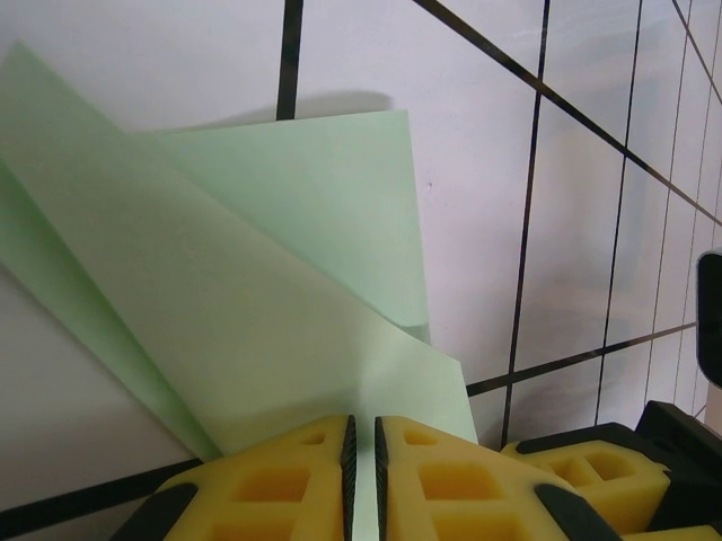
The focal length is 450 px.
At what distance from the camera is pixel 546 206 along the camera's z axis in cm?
16.1

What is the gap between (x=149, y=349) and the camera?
2.62 inches

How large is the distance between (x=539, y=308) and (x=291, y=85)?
0.12 m

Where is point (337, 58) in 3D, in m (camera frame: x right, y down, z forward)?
(-0.004, -0.043, 0.088)

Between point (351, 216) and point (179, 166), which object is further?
point (351, 216)

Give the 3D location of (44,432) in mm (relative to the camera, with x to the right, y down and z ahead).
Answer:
(-42, 21, 59)

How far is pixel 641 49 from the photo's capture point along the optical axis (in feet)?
0.73

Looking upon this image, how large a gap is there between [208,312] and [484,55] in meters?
0.10

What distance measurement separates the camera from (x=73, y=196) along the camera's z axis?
0.06m

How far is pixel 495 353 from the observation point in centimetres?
14.5

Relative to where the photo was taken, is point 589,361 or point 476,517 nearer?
point 476,517

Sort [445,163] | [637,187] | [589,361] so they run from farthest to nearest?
[637,187] > [589,361] > [445,163]

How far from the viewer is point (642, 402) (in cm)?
29.1

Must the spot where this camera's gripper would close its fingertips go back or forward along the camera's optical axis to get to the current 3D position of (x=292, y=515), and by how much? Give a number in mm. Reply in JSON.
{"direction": "back", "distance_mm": 35}

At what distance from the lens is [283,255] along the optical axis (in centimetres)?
8.1

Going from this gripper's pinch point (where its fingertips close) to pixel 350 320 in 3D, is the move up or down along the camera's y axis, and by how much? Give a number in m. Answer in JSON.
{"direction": "up", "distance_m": 0.024}

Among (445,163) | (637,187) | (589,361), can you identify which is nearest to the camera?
(445,163)

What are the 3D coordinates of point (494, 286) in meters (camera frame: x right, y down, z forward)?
(0.043, 0.004, 0.140)

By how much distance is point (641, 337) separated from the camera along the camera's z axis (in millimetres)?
274

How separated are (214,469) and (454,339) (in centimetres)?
7.7

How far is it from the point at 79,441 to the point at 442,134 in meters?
0.10

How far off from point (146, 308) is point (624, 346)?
26.1cm

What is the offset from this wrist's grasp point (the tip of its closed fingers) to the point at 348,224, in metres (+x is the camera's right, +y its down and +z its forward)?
(-0.004, -0.044, 0.000)

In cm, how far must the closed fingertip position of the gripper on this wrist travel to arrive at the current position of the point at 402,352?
2.2

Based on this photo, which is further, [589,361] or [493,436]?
[589,361]

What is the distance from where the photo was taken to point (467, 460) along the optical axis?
0.07m

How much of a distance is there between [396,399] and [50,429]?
7.0 cm
